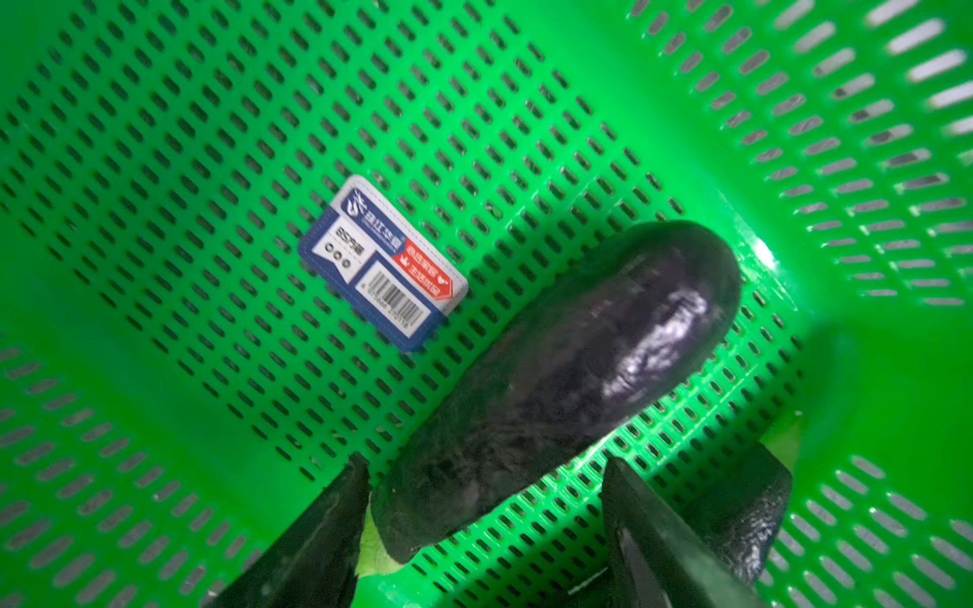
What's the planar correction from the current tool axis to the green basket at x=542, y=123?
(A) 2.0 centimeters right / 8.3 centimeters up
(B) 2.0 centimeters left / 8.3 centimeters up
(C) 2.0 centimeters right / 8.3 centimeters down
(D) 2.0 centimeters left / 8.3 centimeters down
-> A
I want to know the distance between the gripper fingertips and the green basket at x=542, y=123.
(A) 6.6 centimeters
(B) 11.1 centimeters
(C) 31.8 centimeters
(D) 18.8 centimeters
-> B
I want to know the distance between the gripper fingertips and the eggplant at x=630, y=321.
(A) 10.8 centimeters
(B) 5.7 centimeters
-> B
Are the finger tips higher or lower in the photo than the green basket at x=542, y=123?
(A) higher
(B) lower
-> B
